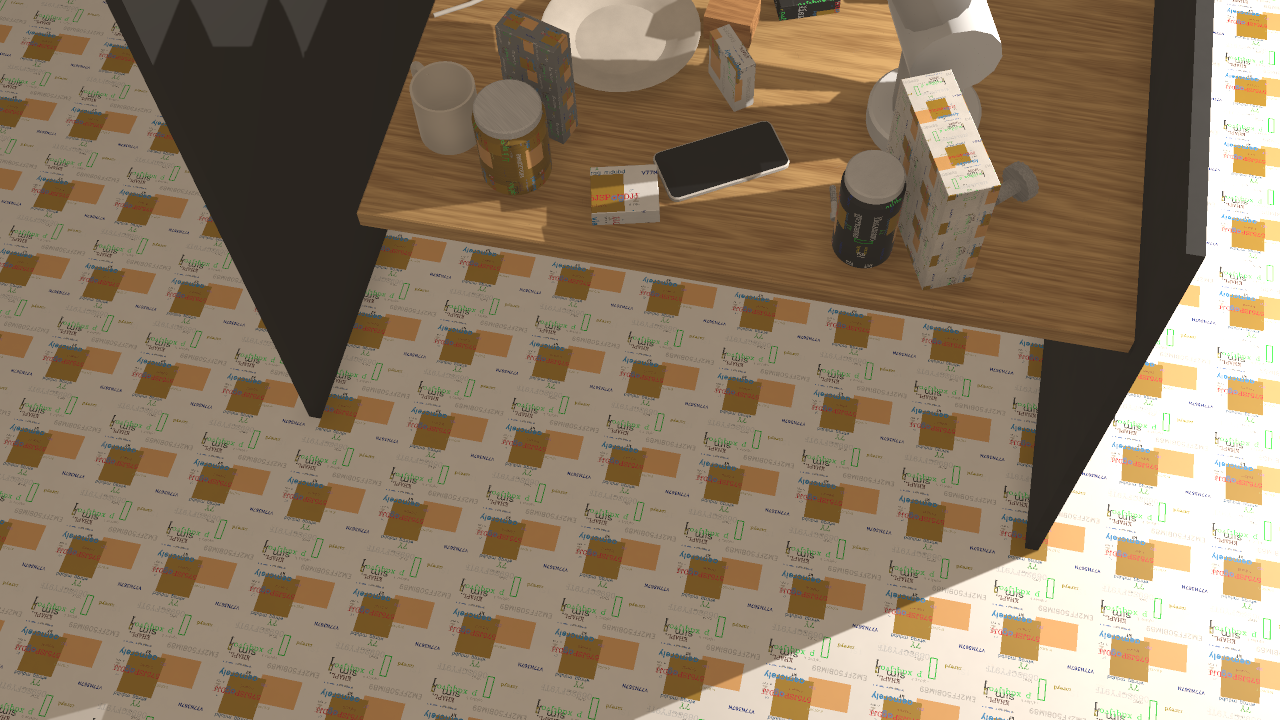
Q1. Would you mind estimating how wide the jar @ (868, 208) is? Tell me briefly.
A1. Somewhere near 0.07 m.

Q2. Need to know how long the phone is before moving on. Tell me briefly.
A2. 0.16 m or so.

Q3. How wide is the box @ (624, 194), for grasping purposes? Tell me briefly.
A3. About 0.08 m.

